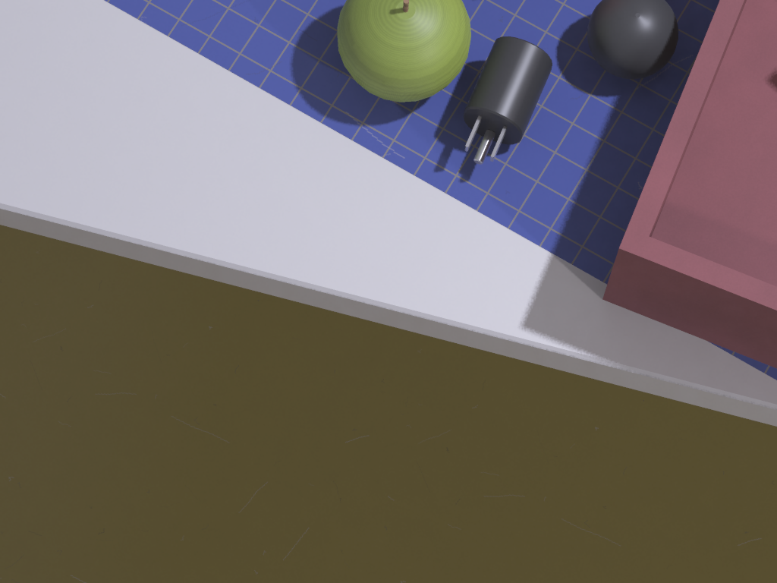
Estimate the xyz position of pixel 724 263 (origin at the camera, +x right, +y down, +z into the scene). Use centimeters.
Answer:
(15.6, -1.3, 123.1)

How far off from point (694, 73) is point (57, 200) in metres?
0.302

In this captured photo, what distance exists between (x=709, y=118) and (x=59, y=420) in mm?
739

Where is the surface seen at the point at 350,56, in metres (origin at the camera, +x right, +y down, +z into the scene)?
(-0.017, -0.108, 1.219)

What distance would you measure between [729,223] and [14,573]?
2.485 ft

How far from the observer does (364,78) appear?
122.2cm

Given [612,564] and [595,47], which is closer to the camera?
[595,47]

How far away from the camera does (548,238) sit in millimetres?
1236

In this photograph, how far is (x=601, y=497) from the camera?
1852 millimetres

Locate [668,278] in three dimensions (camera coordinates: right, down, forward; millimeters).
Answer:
(123, -6, 1167)

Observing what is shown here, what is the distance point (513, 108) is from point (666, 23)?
0.083 m

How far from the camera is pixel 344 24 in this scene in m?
1.221

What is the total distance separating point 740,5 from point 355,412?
0.731m

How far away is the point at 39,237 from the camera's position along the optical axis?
1.901m

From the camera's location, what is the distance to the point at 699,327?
1.210 meters

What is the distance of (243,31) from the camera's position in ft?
4.149

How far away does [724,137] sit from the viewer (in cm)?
125.0

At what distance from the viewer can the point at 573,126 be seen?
4.112 feet

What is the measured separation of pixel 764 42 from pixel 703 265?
0.160 m

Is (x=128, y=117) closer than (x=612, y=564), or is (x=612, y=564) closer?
(x=128, y=117)
